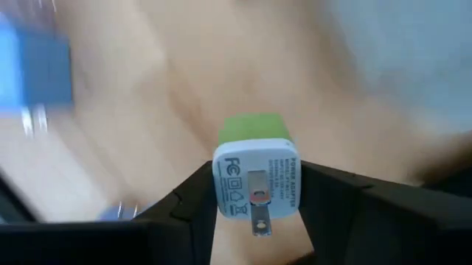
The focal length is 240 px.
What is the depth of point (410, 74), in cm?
18.5
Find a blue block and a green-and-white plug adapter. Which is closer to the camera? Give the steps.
Blue block: pixel (35, 58), depth ≈ 15.9 cm
Green-and-white plug adapter: pixel (256, 157), depth ≈ 8.4 cm
Depths: 8.4 < 15.9
Closer: green-and-white plug adapter
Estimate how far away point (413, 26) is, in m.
0.18
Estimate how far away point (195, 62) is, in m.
0.19
